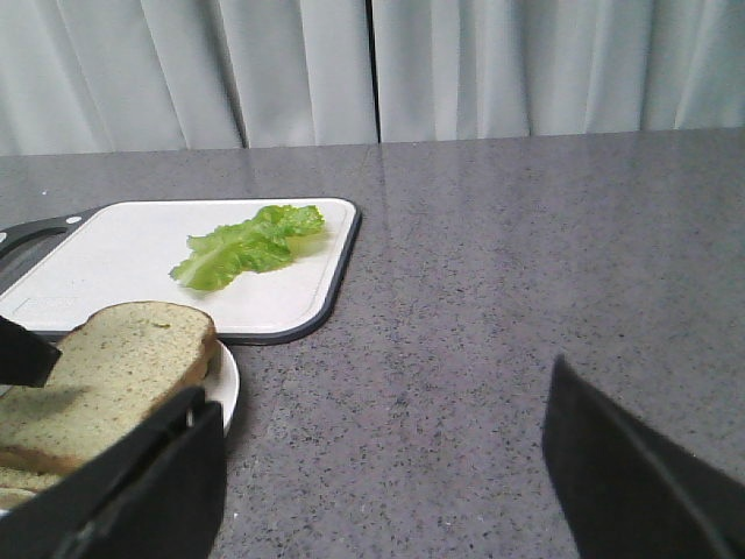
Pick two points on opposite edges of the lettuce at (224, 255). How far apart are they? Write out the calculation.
Physical size ≈ 14.6 cm
Edge pixels: (172, 276), (321, 217)
Size in pixels = √((321 - 172)² + (276 - 217)²) = 160 px
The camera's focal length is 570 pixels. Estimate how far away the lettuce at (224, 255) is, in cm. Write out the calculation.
Distance from the camera = focal length · physical size / size in pixels = 570 · 14.6 / 160 = 52.0 cm
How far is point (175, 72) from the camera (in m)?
0.770
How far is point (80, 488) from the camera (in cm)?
7.8
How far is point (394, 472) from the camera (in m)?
0.329
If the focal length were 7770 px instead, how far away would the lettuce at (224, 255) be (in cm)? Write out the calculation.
Distance from the camera = focal length · physical size / size in pixels = 7770 · 14.6 / 160 = 709.0 cm
